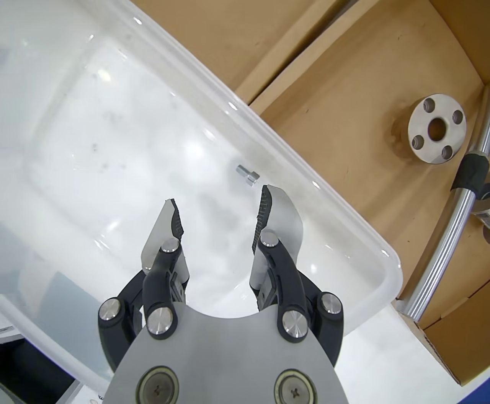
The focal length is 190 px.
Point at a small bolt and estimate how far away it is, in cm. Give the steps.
Position in the image: (248, 174)
Endpoints: (237, 167), (256, 181)
Apparent size = √((256 − 237)² + (181 − 167)²) = 24 px
Physical size ≈ 2.4 cm
Depth = focal length × physical size / apparent size = 190 × 2.4 / 24 = 19.0 cm
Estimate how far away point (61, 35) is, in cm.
17.0
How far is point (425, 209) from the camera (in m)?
0.179
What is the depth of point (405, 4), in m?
0.144
